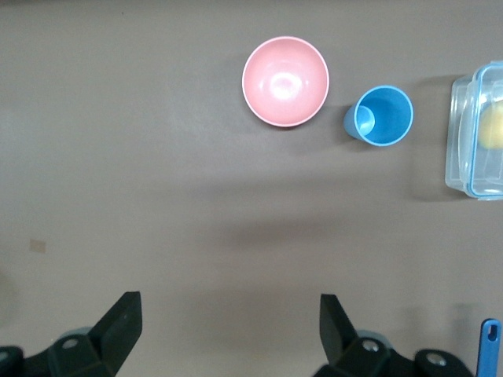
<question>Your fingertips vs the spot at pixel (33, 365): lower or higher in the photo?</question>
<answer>higher</answer>
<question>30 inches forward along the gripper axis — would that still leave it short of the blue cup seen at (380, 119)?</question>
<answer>no</answer>
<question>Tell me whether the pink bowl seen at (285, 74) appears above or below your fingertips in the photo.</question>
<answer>above</answer>
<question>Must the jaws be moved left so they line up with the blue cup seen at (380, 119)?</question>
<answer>no</answer>
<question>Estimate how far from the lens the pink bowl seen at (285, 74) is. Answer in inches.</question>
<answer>19.8 inches</answer>
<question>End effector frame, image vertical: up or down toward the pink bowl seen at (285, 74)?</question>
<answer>up</answer>
